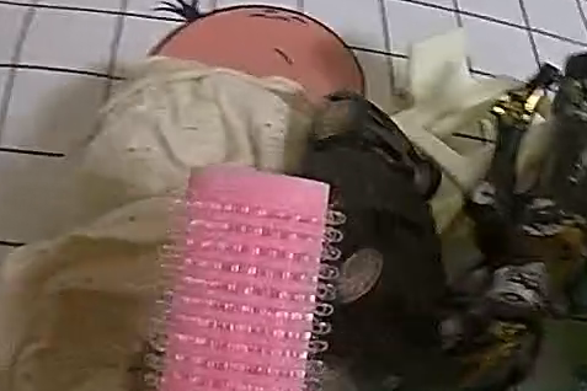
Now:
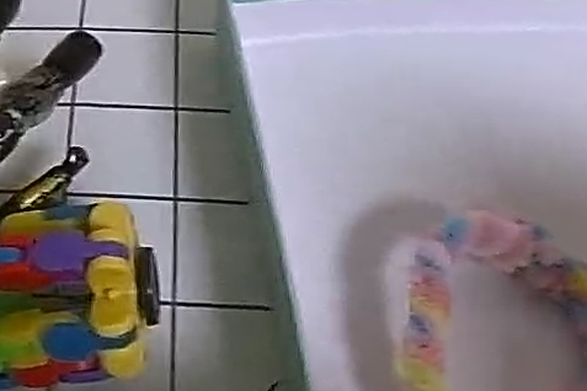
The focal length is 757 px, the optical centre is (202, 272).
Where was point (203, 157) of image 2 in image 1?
out of view
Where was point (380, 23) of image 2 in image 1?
out of view
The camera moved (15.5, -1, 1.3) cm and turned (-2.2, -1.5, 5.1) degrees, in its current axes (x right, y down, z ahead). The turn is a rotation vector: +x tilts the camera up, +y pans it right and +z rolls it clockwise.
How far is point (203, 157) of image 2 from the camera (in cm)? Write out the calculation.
In image 1: out of view, so can't triangulate
Depth by eye ≈ 20.1 cm
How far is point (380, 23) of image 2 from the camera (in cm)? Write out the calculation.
In image 1: out of view, so can't triangulate
Depth by eye ≈ 21.5 cm
